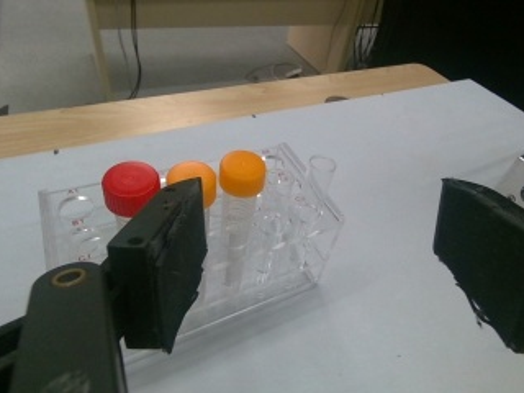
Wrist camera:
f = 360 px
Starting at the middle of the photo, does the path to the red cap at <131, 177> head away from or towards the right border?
Away from.
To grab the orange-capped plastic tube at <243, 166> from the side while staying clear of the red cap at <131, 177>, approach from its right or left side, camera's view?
Right.
